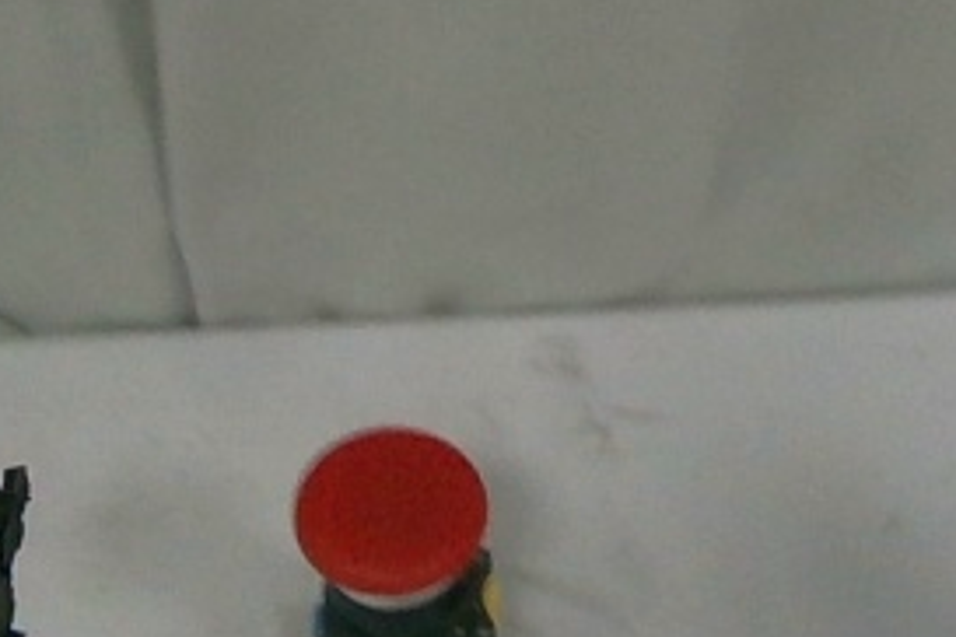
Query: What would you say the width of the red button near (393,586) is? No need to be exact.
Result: 37 mm.
